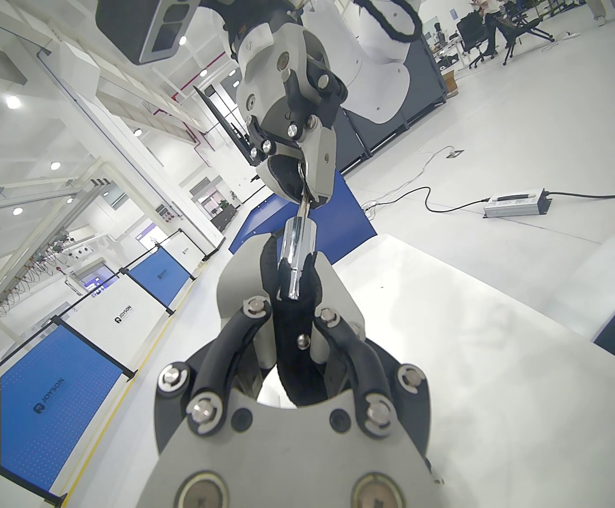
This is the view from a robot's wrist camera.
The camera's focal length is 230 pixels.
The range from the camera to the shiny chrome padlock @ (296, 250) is 0.13 metres.
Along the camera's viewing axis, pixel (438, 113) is 3.50 metres out.
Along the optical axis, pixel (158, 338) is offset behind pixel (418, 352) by 3.26 metres.
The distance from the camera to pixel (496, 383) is 0.23 metres.
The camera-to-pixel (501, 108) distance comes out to 2.24 metres.
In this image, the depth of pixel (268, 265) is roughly 0.12 metres.
